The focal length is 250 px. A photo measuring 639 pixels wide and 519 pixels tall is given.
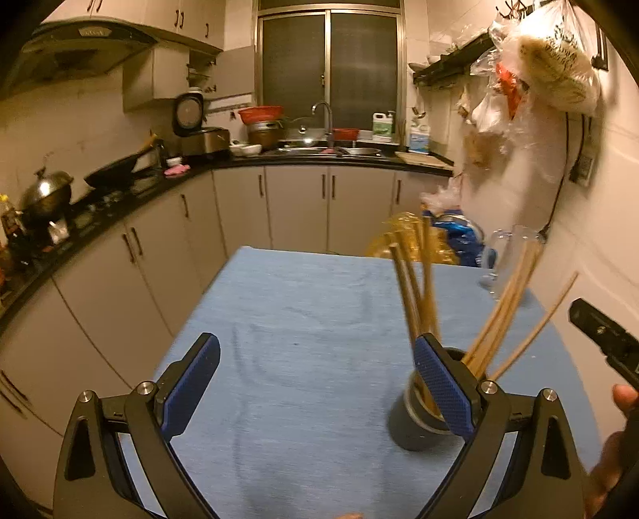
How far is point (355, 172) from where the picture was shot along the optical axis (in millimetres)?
1256

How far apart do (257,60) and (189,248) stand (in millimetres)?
1502

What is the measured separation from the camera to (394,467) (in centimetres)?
18.3

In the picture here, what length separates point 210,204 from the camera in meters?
1.377

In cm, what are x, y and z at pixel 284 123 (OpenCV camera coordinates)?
(-25.6, -107.0, 161.4)

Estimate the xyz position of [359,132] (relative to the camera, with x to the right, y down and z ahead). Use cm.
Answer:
(31.3, -100.5, 163.7)

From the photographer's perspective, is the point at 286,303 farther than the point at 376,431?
Yes

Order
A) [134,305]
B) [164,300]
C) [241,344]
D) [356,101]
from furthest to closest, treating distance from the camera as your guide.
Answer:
[356,101] → [164,300] → [134,305] → [241,344]

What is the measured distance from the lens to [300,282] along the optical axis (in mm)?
447

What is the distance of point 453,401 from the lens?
0.221ft

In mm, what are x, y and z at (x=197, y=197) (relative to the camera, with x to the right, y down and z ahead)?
(-683, -385, 1226)

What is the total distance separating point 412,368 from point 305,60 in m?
2.013

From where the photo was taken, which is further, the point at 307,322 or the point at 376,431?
the point at 307,322

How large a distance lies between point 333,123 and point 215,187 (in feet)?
3.258

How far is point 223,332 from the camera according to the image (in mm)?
341

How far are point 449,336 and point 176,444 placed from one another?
16.01 inches

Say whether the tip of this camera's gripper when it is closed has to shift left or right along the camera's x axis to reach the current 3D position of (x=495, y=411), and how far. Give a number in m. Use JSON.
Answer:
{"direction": "right", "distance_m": 0.056}

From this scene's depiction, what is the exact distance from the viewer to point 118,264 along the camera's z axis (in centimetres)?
70.8

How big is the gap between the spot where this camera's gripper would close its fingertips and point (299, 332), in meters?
0.230

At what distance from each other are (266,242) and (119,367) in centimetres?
116.0

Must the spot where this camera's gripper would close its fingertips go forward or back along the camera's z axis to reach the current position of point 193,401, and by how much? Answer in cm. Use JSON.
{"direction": "back", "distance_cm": 5.5}

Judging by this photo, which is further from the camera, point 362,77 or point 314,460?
point 362,77

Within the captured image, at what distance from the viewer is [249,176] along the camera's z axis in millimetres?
1338

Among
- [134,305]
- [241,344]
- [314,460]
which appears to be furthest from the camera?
[134,305]

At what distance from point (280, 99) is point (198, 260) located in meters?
1.343

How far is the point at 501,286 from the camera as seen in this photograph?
1.265 ft

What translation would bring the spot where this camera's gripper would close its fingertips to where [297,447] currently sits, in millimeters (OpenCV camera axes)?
(-21, 159, 77)
